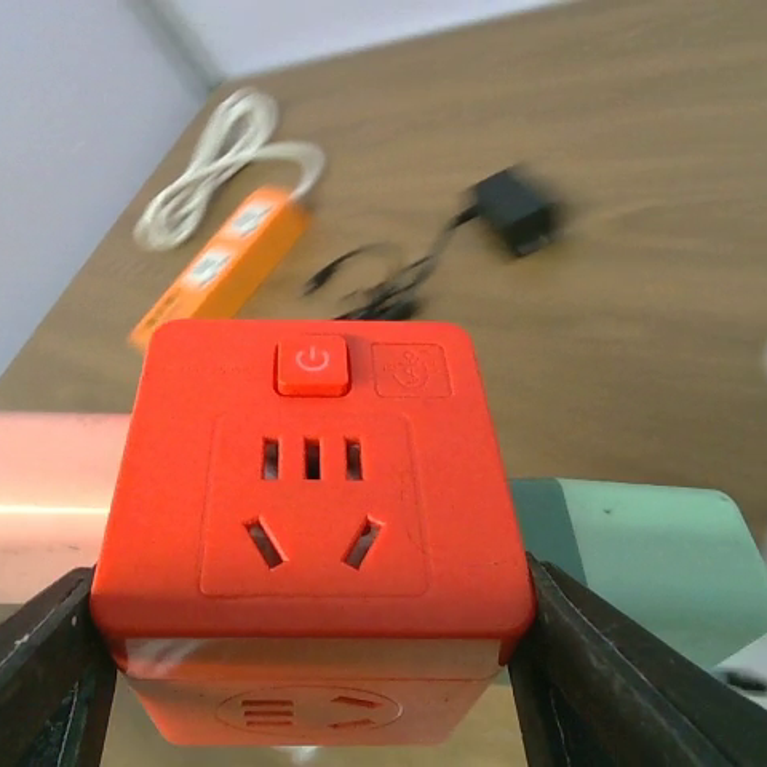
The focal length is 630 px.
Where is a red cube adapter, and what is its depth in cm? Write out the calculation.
Position in the image: (313, 571)
Edges: (106, 532), (518, 532)
Span in the image = 518 - 106 = 412 px
Physical span: about 5.6 cm
Depth = focal length * physical span / span in the image = 630 * 5.6 / 412 = 8.6 cm
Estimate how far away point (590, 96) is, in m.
0.405
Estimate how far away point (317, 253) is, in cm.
46.8
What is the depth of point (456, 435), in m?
0.096
